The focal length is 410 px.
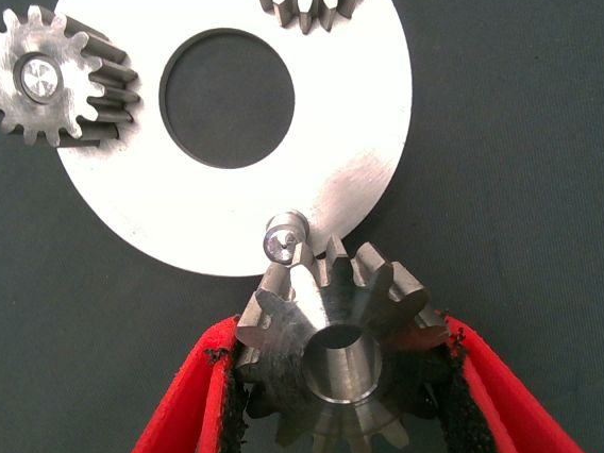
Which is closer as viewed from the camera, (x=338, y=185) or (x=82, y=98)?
(x=82, y=98)

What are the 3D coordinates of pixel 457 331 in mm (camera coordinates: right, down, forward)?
(31, 21, 82)

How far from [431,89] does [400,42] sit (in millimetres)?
23

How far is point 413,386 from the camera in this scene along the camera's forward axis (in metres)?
0.078

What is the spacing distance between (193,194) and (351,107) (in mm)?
69

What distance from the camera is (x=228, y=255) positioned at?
6.45 inches

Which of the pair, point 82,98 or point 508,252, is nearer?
point 82,98

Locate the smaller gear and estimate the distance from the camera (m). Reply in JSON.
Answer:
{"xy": [338, 364], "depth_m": 0.084}

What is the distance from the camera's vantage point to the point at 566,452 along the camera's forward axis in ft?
0.202

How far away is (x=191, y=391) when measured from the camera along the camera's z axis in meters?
0.075

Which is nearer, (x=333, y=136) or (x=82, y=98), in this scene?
(x=82, y=98)

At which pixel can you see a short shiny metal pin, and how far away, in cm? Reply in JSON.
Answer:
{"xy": [283, 236], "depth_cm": 13.5}

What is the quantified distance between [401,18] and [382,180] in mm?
61

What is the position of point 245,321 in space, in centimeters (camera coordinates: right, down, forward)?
(-1.1, 1.8, 7.8)

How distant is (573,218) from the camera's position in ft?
0.552

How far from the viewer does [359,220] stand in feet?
0.525

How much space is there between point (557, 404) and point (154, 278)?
0.191 meters

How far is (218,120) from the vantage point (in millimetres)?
158

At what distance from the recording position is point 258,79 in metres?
0.154
